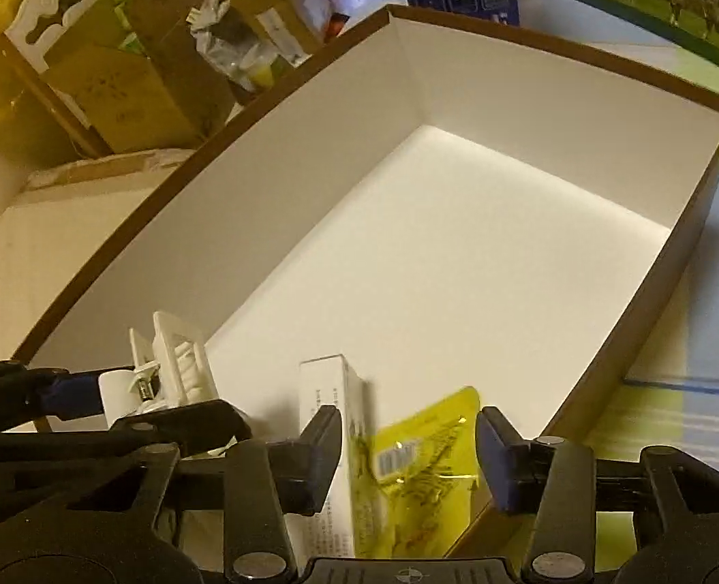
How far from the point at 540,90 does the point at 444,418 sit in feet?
0.680

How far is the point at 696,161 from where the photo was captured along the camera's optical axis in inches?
9.19

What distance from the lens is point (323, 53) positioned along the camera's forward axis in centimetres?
31.2

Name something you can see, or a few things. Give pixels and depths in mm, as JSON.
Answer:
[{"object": "white carton", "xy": [324, 383], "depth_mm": 267}, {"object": "yellow sachet", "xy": [424, 466], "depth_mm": 251}]

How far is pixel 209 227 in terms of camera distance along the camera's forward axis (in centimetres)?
31.8

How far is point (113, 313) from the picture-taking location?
0.956ft

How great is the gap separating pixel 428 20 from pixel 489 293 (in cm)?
18.9

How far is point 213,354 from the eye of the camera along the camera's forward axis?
354 mm

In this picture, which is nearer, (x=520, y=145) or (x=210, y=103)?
(x=520, y=145)

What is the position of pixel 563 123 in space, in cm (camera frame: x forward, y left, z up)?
(29.6, -12.9, 10.9)

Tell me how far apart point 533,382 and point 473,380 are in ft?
0.115

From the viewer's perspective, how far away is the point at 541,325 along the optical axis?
0.945ft

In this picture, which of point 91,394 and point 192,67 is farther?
point 192,67

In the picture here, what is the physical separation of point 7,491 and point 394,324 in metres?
0.253

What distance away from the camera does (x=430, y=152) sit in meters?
0.392

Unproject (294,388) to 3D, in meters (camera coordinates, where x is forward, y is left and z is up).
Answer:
(0.319, 0.042, -0.061)

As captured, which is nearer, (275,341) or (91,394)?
(91,394)

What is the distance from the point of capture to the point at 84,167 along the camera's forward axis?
1.159m
